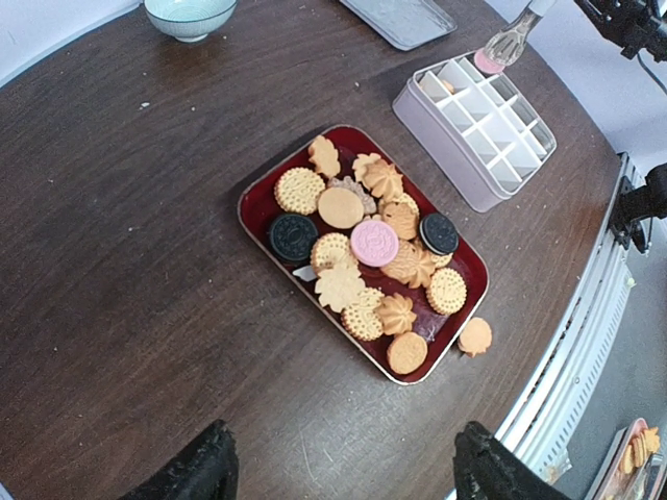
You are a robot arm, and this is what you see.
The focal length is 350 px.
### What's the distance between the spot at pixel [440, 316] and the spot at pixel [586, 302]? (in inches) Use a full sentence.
The direct distance between the spot at pixel [440, 316] and the spot at pixel [586, 302] works out to 11.1 in.

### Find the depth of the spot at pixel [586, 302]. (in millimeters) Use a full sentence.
Along the camera's viewing axis, the spot at pixel [586, 302] is 439 mm out.

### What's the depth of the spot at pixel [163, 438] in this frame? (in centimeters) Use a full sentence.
The spot at pixel [163, 438] appears at a camera distance of 24.5 cm.

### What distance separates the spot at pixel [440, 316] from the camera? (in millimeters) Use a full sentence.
Seen from the camera, the spot at pixel [440, 316] lies at a depth of 350 mm.

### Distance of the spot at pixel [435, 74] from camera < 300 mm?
Nope

